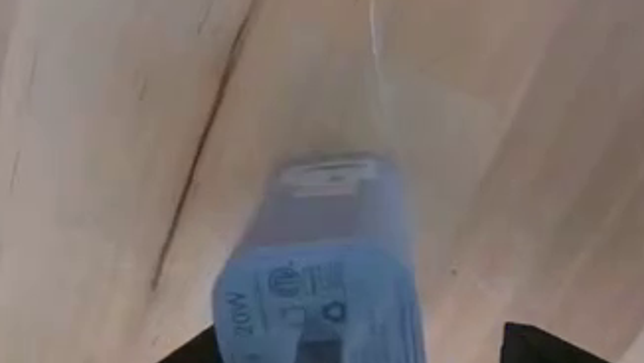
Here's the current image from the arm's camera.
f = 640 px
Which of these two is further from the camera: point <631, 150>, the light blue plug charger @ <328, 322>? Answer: Point <631, 150>
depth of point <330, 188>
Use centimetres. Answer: Approx. 10.4 centimetres
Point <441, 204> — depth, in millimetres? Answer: Approx. 122 millimetres
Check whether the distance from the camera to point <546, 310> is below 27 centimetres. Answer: Yes
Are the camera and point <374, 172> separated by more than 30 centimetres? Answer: No
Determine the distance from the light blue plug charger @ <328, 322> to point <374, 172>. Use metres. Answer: Approx. 0.037 metres
